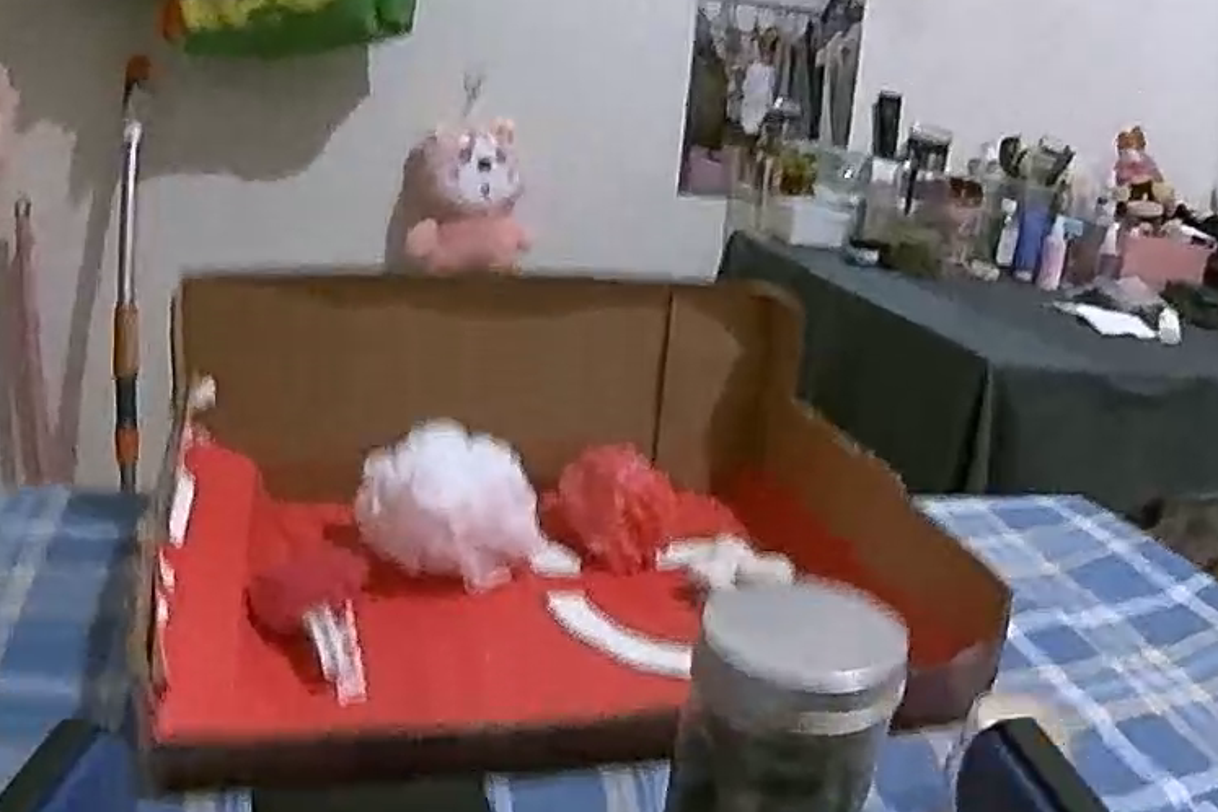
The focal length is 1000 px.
The true width of the red plush toy seen at (618, 506) is 0.07m.
The picture puts the cardboard box seen at (328, 366) at a depth of 0.55m.
